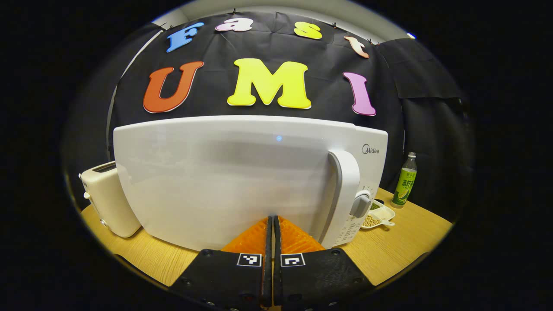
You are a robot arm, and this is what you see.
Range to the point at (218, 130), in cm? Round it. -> The point at (218, 130) sits about 12 centimeters away.
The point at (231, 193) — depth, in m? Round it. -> Somewhere near 0.13 meters.
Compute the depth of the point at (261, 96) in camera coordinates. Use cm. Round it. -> Depth: 51 centimeters.
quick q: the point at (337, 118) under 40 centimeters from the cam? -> no
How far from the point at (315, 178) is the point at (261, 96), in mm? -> Roughly 499 millimeters in a straight line.
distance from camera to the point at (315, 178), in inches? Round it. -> Roughly 5 inches from the viewpoint.
